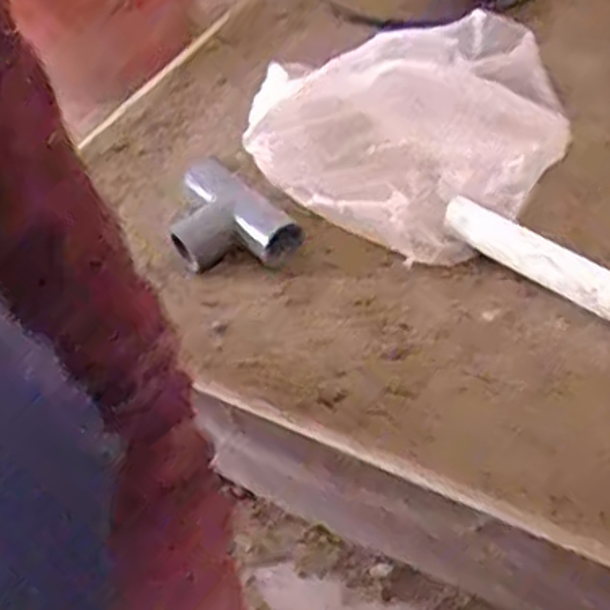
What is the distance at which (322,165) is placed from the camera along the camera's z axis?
522mm

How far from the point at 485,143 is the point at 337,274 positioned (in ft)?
0.355

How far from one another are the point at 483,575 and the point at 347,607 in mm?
79

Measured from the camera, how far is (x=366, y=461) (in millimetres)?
423

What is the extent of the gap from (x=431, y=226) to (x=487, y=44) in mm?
149

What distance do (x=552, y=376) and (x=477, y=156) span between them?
13.4 cm

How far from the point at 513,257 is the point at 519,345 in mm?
50

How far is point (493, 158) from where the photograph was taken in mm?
503

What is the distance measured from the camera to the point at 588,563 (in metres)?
0.376

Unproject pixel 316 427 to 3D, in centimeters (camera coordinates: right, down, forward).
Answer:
(0.6, 5.9, 44.3)

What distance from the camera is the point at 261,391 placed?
46.1cm

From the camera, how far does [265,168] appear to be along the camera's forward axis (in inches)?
21.02

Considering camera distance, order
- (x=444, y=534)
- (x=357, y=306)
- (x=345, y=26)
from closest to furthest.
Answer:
(x=444, y=534), (x=357, y=306), (x=345, y=26)

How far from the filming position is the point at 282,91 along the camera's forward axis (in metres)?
0.539

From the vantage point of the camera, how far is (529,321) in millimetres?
462

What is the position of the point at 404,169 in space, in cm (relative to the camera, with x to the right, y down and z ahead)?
(5.6, -7.5, 51.3)

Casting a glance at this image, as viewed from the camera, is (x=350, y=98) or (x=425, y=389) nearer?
(x=425, y=389)

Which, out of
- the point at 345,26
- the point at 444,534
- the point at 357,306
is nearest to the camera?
the point at 444,534

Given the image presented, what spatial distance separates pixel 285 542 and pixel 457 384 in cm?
13.7

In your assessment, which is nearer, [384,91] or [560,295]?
[560,295]

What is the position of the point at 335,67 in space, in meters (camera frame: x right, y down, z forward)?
(0.018, -0.135, 0.530)

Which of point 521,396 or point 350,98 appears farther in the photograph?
point 350,98

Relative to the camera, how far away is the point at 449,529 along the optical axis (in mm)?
424
